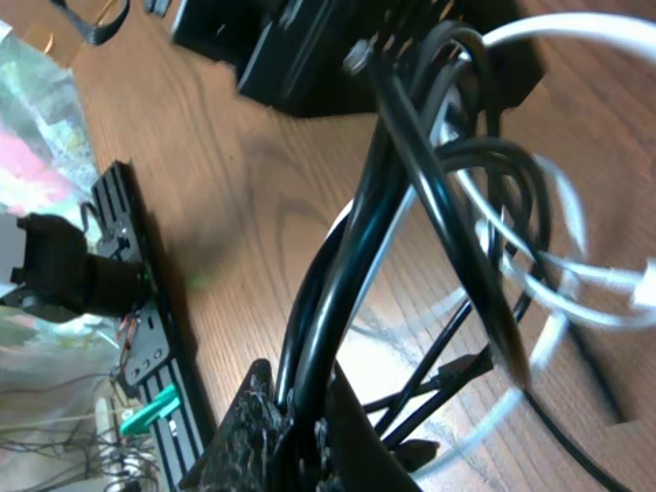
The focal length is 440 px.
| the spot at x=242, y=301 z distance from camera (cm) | 42.9 |
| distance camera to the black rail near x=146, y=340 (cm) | 44.0 |
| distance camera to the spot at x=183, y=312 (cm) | 46.6 |
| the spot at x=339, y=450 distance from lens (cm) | 6.4 |
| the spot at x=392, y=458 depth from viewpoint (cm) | 6.2 |
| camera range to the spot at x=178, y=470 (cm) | 39.2 |
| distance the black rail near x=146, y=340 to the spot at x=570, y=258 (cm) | 37.9 |
